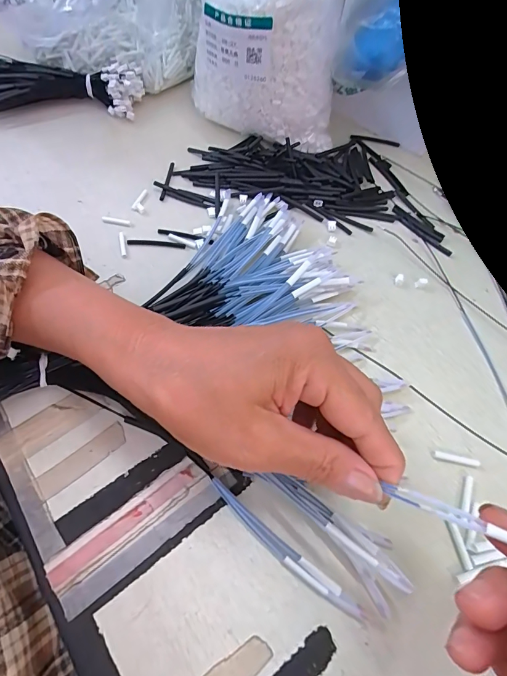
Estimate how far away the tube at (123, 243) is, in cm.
32.2
